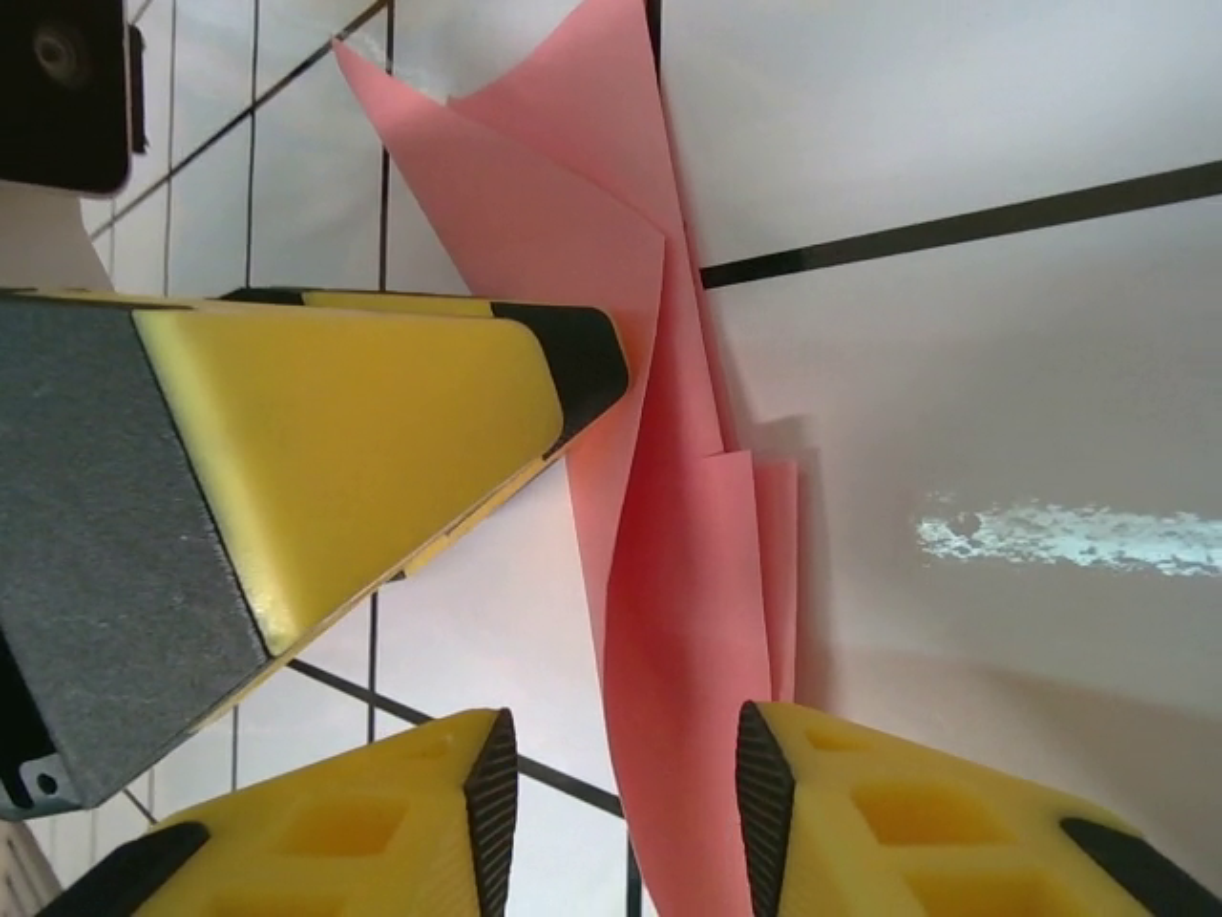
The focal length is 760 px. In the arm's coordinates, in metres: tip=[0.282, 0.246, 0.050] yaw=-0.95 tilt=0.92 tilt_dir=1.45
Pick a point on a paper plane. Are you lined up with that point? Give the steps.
Paper plane: at (678, 574)
Going straight down, the gripper lands at: (793, 696)
Gap right in the image: about -0.022 m
Gap up in the image: about 0.018 m
Image right, in the arm's axes = (cos(yaw), sin(yaw)) = (cos(-0.95), sin(-0.95)) = (0.582, -0.813)
Image up, in the arm's axes = (-sin(yaw), cos(yaw)) = (0.813, 0.582)
Move = gap right * image right + gap up * image up = -0.022 * (0.582, -0.813) + 0.018 * (0.813, 0.582) = (0.002, 0.028) m
Goal = tip + move = (0.282, 0.246) + (0.002, 0.028) = (0.284, 0.274) m
Distance to move = sqrt(0.002^2 + 0.028^2) = 0.028 m
Lined up (within 0.02 m)? 0.028 >= 0.02, so no
